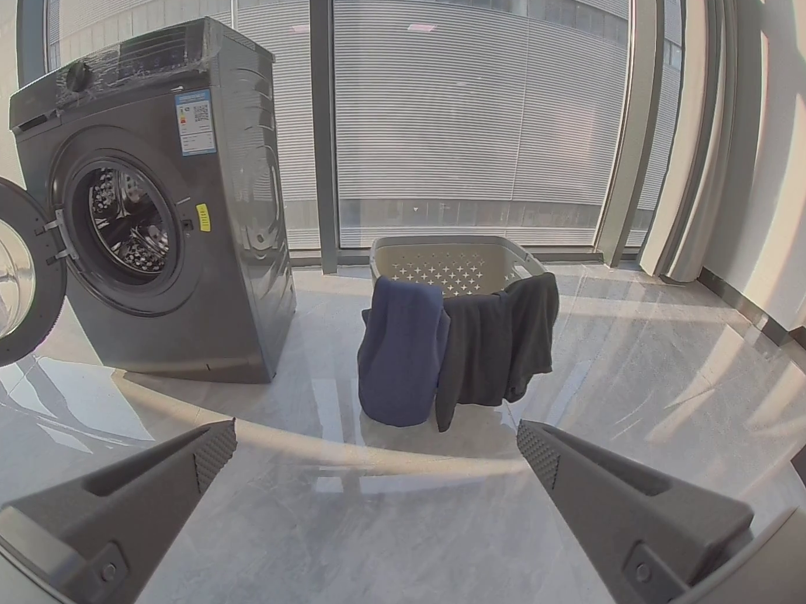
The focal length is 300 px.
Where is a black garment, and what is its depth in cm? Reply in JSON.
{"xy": [498, 345], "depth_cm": 58.2}
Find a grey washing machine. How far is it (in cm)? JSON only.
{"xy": [148, 214], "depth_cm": 66.2}
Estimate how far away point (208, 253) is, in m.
0.57
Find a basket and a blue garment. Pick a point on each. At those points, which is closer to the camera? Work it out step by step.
Basket: at (463, 264), depth ~ 81.4 cm
Blue garment: at (400, 354), depth ~ 57.0 cm
Compare the depths: 57.0 < 81.4
Closer to the camera: blue garment
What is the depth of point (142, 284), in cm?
62.2
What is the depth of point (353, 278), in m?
1.30
